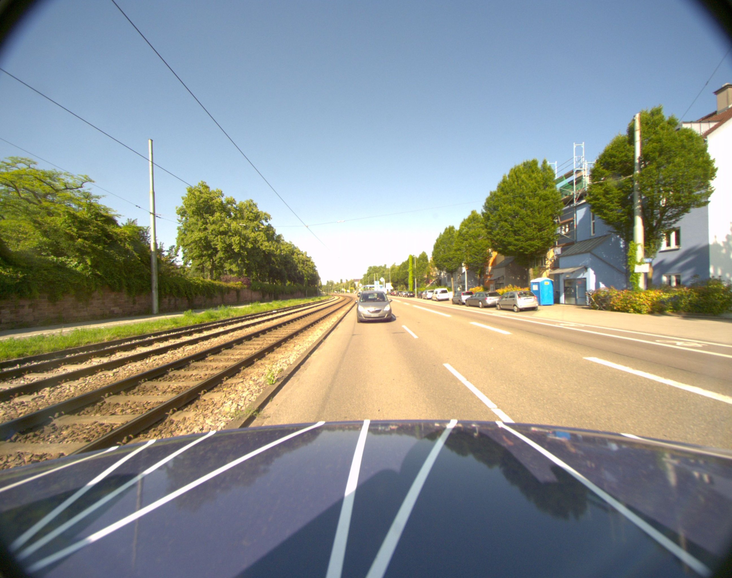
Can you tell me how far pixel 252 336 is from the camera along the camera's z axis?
10.5 m

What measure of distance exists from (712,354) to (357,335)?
9.66 m

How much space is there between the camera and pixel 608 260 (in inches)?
708

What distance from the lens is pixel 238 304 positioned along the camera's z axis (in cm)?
3024

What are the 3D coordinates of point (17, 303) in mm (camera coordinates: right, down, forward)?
(-14223, 460, 10447)

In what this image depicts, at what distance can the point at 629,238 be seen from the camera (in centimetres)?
1523

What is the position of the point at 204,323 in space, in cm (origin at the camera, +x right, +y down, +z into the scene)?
(-824, 158, 1296)

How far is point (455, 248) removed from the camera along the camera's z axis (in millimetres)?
36601

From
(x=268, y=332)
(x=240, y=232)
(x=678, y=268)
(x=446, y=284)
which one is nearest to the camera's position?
(x=268, y=332)

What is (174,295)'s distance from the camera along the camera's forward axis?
1923 centimetres

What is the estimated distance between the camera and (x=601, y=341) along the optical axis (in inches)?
315

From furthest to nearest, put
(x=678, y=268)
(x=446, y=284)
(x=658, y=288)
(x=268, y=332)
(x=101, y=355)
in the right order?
(x=446, y=284)
(x=678, y=268)
(x=658, y=288)
(x=268, y=332)
(x=101, y=355)

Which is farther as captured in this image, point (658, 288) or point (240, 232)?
point (240, 232)

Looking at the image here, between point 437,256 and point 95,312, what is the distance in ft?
139

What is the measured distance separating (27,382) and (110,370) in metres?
1.39

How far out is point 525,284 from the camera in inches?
1153

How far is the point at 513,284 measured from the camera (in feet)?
96.0

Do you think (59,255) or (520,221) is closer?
(59,255)

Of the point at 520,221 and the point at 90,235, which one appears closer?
the point at 90,235

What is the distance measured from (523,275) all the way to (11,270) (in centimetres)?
3725

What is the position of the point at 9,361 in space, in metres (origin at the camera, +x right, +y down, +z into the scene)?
(-8.34, 1.61, 5.99)

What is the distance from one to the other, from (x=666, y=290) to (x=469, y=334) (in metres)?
12.6

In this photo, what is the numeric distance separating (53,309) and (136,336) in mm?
6729
